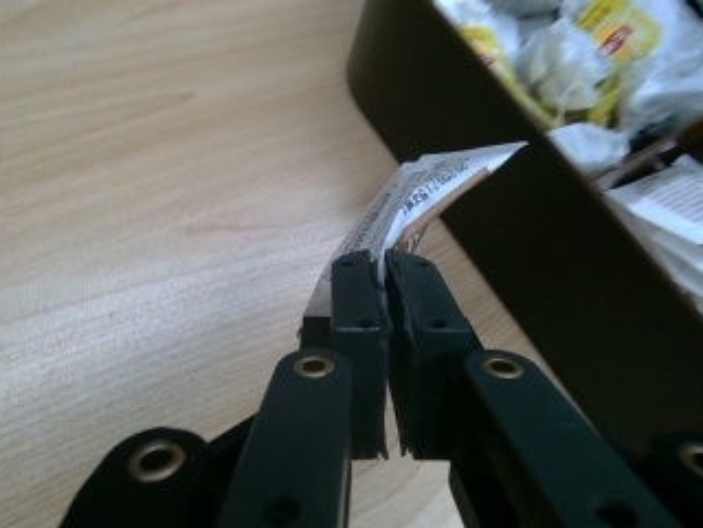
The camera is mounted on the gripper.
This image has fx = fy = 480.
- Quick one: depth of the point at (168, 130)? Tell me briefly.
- I'd say 17.9cm.
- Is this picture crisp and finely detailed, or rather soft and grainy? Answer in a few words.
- Rather soft and grainy
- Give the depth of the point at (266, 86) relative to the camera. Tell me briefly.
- I'd estimate 20.0cm.
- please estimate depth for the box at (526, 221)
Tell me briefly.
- 15.7cm, roughly.
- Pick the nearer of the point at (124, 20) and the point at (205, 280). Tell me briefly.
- The closer one is the point at (205, 280).
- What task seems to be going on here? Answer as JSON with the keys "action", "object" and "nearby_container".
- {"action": "gripping and moving", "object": "small printed paper packet", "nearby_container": "dark box"}
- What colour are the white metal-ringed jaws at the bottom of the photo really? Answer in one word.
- Black
